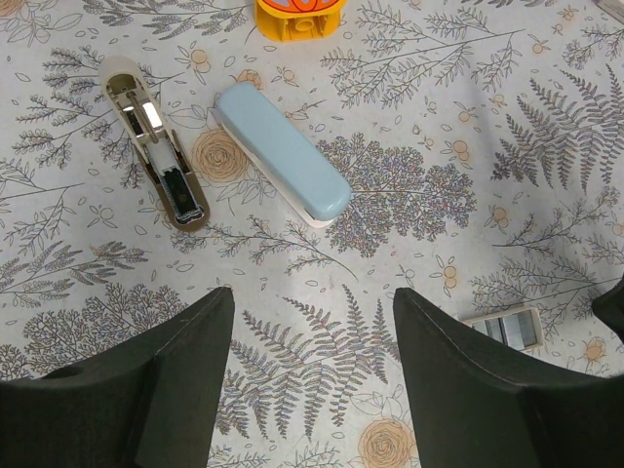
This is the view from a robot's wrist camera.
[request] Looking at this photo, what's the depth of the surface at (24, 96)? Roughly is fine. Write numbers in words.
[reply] Two hundred eighty millimetres.
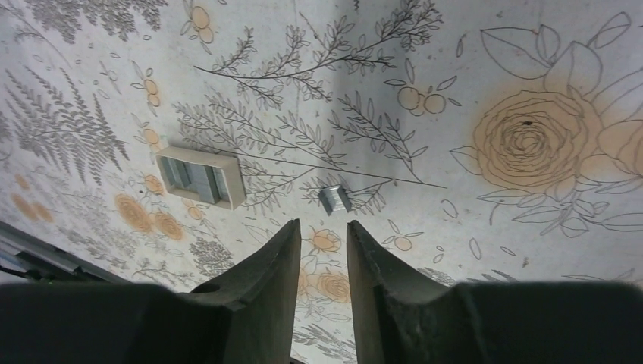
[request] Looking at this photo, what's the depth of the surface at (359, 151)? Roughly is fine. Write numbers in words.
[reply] One hundred fifty-five millimetres.
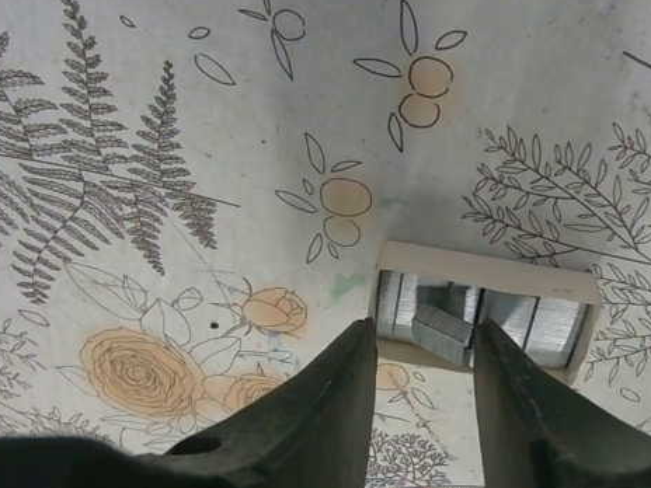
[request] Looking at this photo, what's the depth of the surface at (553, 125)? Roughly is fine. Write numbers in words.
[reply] One hundred twenty-eight millimetres.
